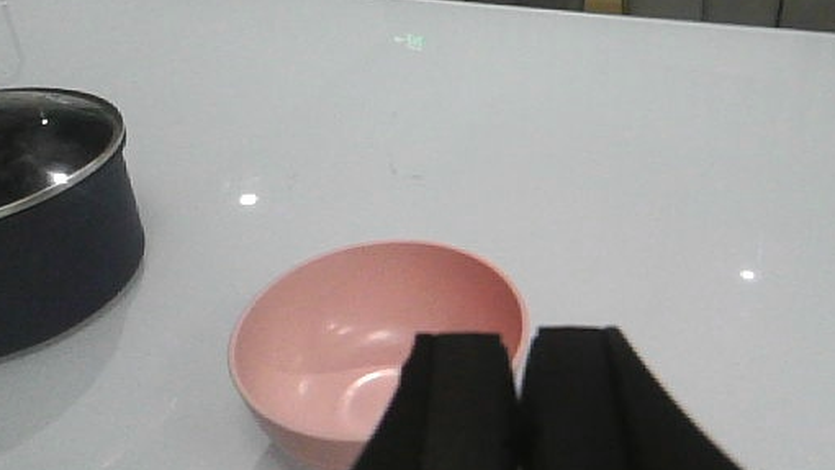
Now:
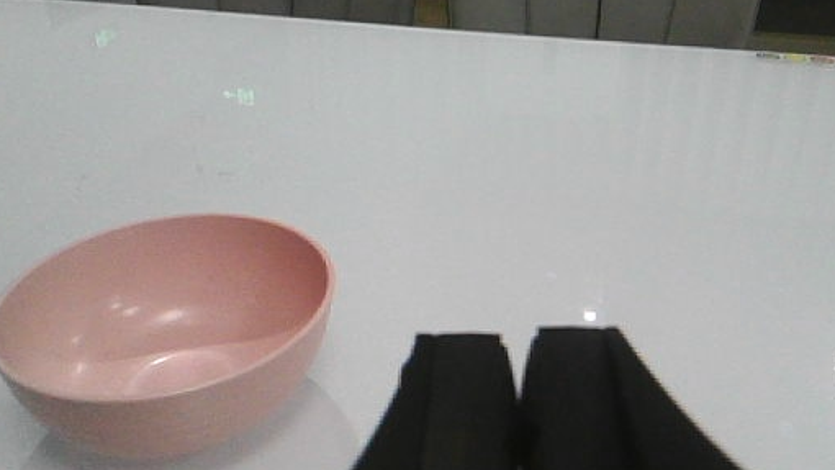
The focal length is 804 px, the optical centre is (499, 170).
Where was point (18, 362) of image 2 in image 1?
[253, 377]
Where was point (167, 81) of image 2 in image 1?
[361, 74]
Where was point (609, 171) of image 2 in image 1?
[796, 191]
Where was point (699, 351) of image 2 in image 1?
out of view
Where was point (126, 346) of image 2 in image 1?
[338, 362]
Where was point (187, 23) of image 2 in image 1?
[376, 10]
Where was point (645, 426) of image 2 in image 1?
on the gripper
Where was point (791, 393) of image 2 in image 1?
out of view
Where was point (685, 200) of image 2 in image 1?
out of view
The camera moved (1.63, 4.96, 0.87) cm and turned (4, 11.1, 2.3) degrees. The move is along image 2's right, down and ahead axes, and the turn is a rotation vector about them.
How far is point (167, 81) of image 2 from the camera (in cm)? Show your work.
Same point in image 1: (361, 74)
Lens distortion: small
Without the rotation = (361, 74) rotated by (-4, -11.1, -2.3) degrees = (191, 136)
Disparity in y = 136 - 81 = 55 px
Pixels from centre = 136 - 170 = -34 px
Depth = (focal length * move down - pixels from centre * move ahead) / disparity = (804 * 4.96 - (-34) * 0.87) / 55 = (3987.84 - (-29.58)) / 55 = 4017.42 / 55 = 73.0 cm
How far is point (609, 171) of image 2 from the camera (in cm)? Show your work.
Same point in image 1: (796, 191)
Lens distortion: small
Without the rotation = (796, 191) rotated by (-4, -11.1, -2.3) degrees = (631, 237)
Disparity in y = 237 - 171 = 66 px
Pixels from centre = 237 - 170 = 67 px
Depth = (focal length * move down - pixels from centre * move ahead) / disparity = (804 * 4.96 - 67 * 0.87) / 66 = (3987.84 - 58.29) / 66 = 3929.55 / 66 = 59.5 cm
